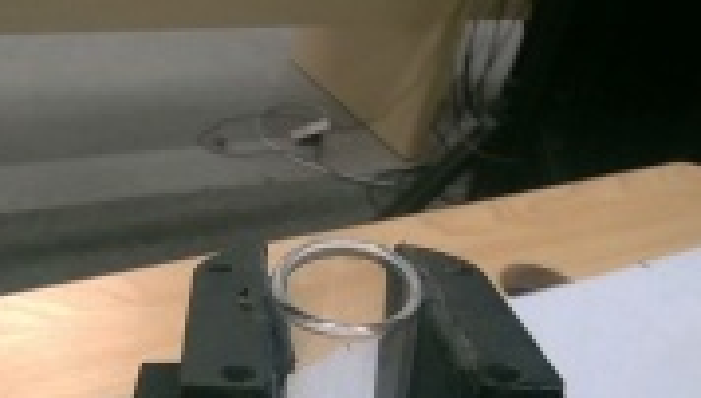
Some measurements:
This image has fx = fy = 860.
The surface at (246, 5) is how far from the camera? Answer: Estimated at 165.1 centimeters.
what is distance of the surface at (494, 120) to the camera Answer: The camera is 163.4 centimeters from the surface at (494, 120).
Can you tell how much farther the camera is from the surface at (163, 199) than from the surface at (659, 254)? Answer: Looks like 115.3 centimeters.
